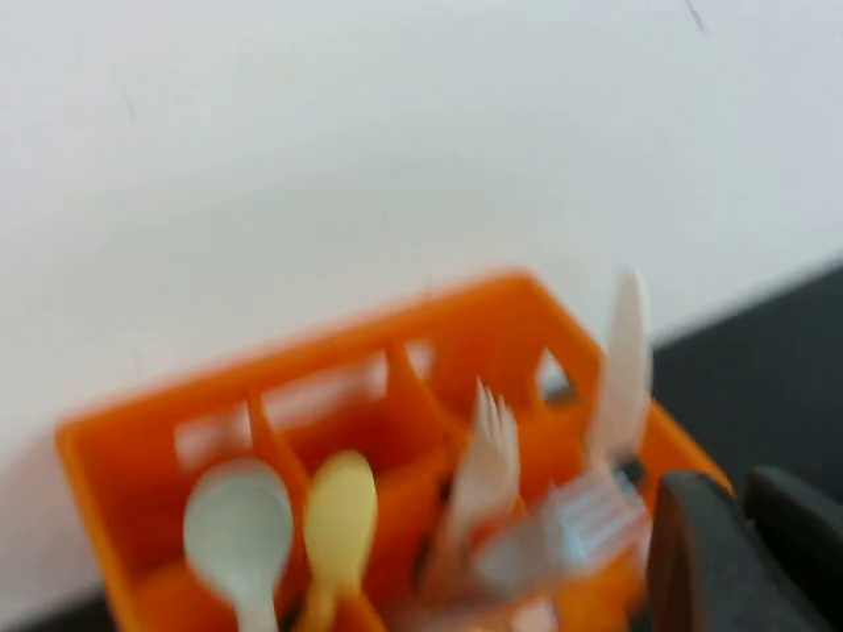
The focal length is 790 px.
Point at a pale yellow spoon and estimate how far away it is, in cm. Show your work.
Location: (340, 512)
Opposite edges: (305, 540), (370, 545)
Size in pixels = √((370 - 305)² + (545 - 540)²) = 65 px
True size ≈ 2.3 cm
Distance = focal length × true size / size in pixels = 790 × 2.3 / 65 = 28.0 cm
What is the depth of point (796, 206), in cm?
47.9
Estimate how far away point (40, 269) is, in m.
0.259
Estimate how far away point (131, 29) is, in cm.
22.9
